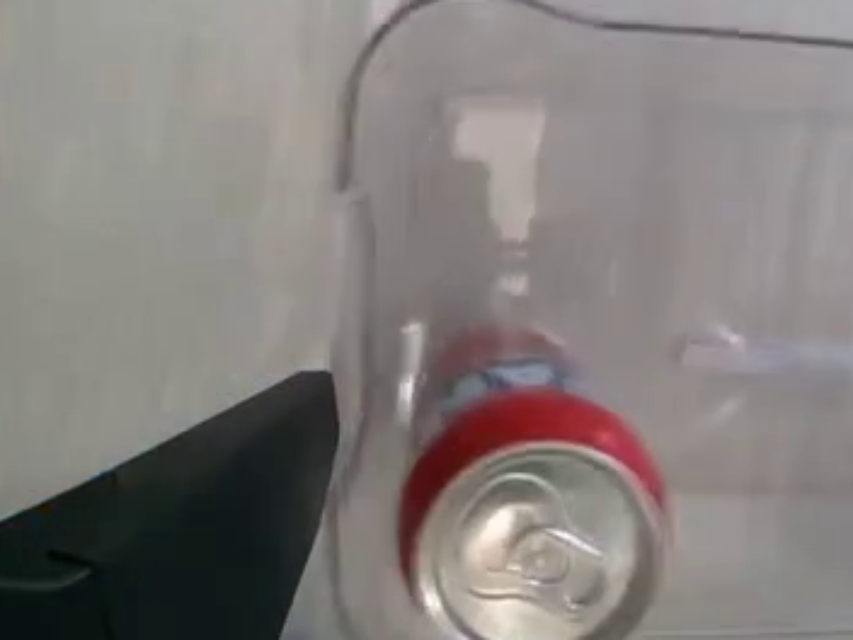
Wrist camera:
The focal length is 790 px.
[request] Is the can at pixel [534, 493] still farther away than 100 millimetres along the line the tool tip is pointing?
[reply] No.
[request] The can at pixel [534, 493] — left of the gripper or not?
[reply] Yes.
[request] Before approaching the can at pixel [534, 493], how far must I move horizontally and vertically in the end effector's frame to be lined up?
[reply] Left: 12 millimetres, then down: 62 millimetres.
